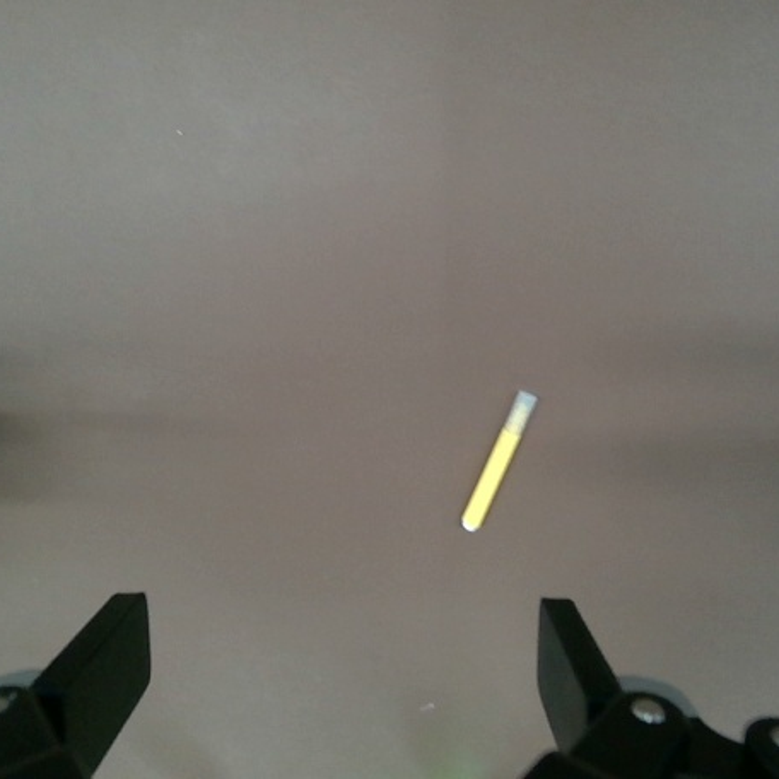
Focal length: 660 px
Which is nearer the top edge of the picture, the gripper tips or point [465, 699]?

The gripper tips

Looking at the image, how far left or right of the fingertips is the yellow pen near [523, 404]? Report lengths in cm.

Right: 12.2 cm

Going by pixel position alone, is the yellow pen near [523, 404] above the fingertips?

Yes

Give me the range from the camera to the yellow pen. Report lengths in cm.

About 54.8 cm

